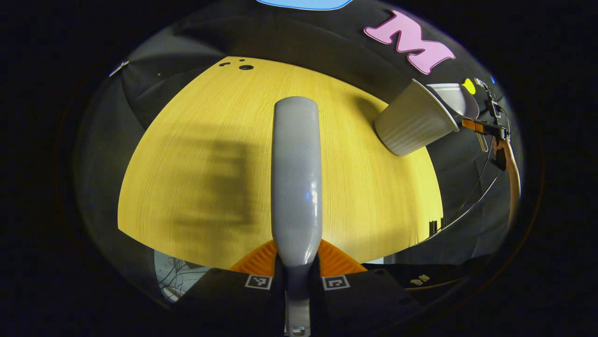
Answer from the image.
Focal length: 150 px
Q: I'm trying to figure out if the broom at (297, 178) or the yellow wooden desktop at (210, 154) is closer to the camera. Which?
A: broom
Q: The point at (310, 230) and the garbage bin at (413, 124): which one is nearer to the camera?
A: point at (310, 230)
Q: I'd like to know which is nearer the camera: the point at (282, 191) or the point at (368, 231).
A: point at (282, 191)
